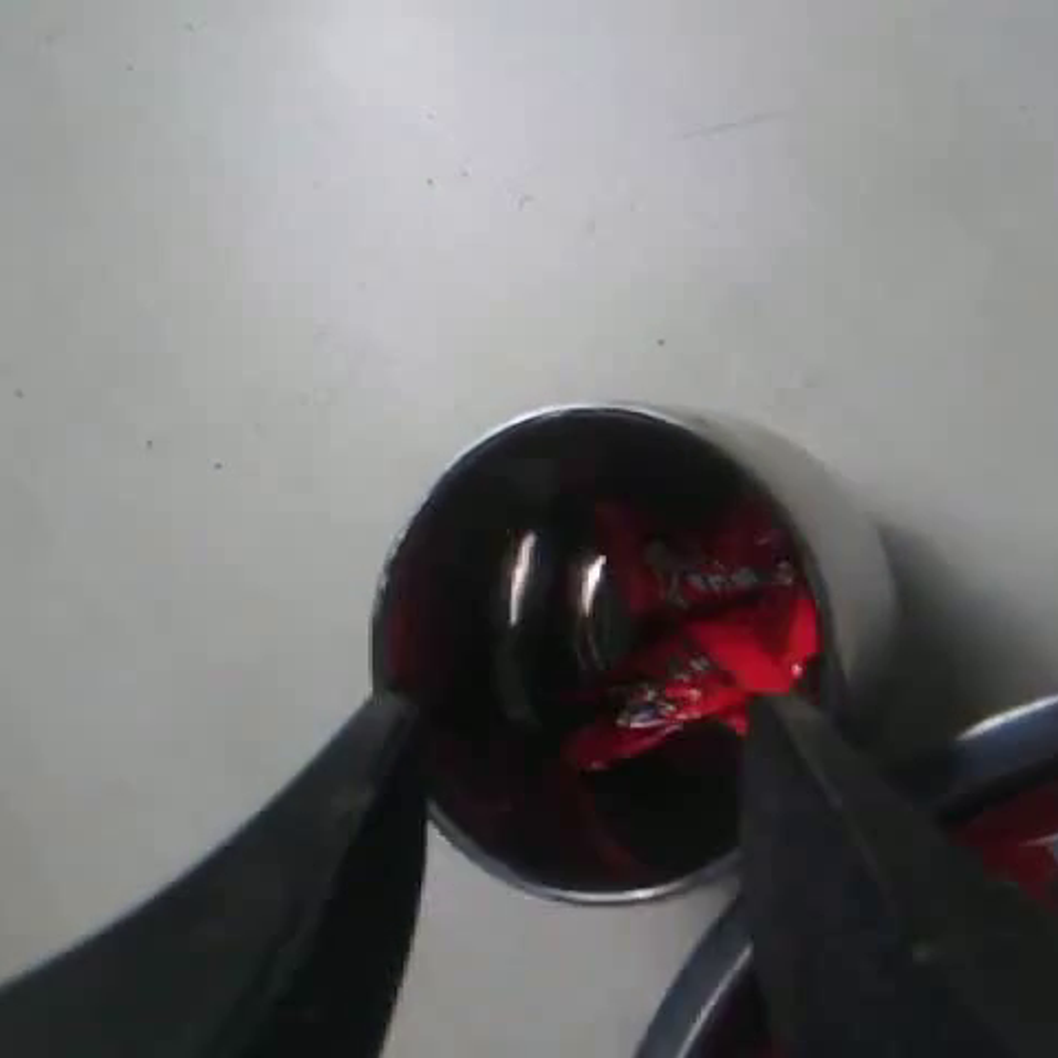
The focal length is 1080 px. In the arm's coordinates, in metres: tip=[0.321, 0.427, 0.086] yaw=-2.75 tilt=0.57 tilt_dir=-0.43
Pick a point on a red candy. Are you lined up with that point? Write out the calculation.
Red candy: at (704, 635)
Going straight down, the gripper lands at: (739, 693)
Error right in the image ~ -0.006 m
Error up in the image ~ 0.009 m
Image right, in the arm's axes = (cos(yaw), sin(yaw)) = (cos(-2.75), sin(-2.75)) = (-0.924, -0.382)
Image up, in the arm's axes = (-sin(yaw), cos(yaw)) = (0.382, -0.924)
Move = error right * image right + error up * image up = -0.006 * (-0.924, -0.382) + 0.009 * (0.382, -0.924) = (0.009, -0.006) m
Target = tip + move = (0.321, 0.427) + (0.009, -0.006) = (0.330, 0.421) m
Distance to move = sqrt(0.009**2 + (-0.006)**2) = 0.011 m
Lined up (within 0.02 m)? 0.011 < 0.02, so yes
